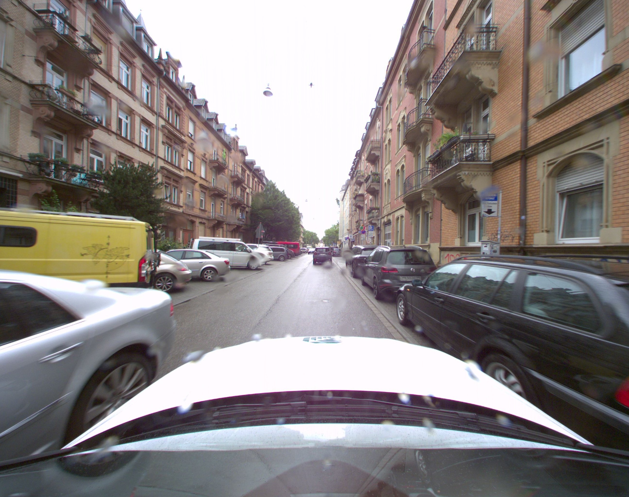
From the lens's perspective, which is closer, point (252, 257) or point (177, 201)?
point (252, 257)

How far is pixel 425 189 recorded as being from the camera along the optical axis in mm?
11803

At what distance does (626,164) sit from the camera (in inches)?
172

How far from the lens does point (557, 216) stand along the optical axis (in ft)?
19.4

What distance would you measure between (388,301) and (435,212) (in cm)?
704

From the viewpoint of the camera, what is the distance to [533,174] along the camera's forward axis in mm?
6317

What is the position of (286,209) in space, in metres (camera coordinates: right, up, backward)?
(-5.88, 6.66, -42.65)

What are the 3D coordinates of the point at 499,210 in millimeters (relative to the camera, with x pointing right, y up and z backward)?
(5562, 1126, -7237)

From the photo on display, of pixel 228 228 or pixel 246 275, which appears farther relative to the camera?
pixel 228 228

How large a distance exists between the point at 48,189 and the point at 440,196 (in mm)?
18445

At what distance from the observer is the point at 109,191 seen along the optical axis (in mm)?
12826

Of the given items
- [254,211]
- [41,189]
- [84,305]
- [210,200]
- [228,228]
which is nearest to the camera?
[84,305]

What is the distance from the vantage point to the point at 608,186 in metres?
4.64

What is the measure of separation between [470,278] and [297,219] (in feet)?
167

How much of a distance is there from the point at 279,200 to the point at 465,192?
34.9 m

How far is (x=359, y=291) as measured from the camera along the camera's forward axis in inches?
323

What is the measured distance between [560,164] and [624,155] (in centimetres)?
132

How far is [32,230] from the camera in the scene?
430 centimetres

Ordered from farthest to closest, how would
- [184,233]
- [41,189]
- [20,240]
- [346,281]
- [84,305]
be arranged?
[184,233] > [41,189] > [346,281] > [20,240] > [84,305]

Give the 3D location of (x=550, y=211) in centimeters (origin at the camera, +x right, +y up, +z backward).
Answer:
(588, 90, -596)

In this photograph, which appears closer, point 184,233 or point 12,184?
point 12,184

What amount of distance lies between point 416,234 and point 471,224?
446 cm

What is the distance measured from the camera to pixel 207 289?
345 inches
